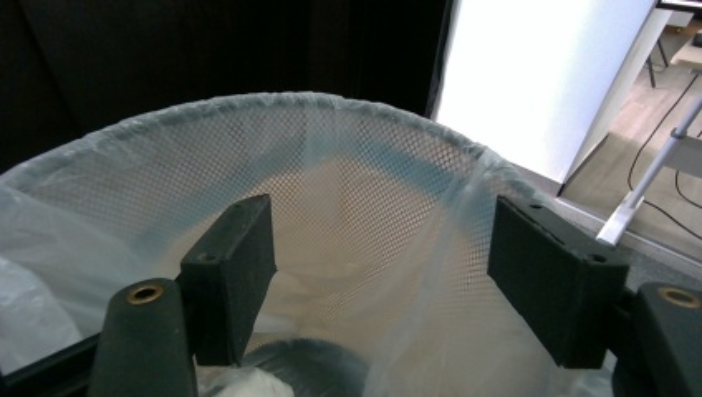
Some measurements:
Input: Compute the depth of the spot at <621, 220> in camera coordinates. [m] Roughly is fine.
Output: 1.5 metres.
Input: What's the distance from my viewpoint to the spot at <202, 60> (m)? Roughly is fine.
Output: 1.2 metres.
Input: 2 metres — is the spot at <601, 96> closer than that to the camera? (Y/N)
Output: Y.
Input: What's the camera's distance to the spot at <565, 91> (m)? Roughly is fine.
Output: 1.5 metres.
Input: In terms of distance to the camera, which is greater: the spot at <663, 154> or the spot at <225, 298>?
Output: The spot at <663, 154>.
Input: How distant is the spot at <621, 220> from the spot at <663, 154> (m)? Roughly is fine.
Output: 0.3 metres.
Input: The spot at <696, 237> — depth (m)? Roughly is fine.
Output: 1.5 metres.
